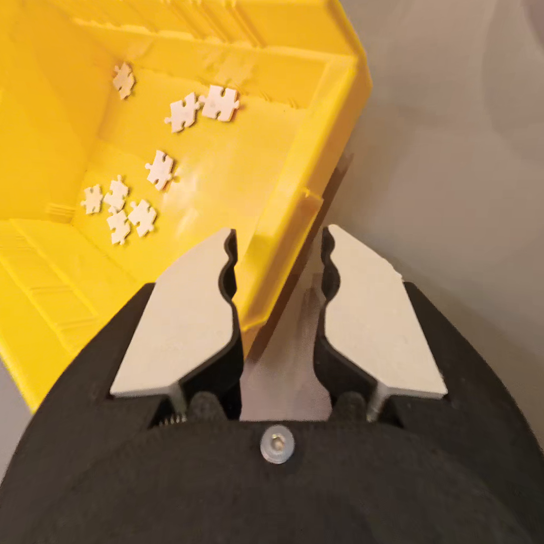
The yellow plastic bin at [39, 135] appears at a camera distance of 0.26 meters.
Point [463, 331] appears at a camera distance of 0.14 meters.
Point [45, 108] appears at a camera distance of 0.25 meters.
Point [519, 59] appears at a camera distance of 0.12 meters.
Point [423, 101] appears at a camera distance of 0.14 meters.
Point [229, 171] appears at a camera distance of 0.21 meters.
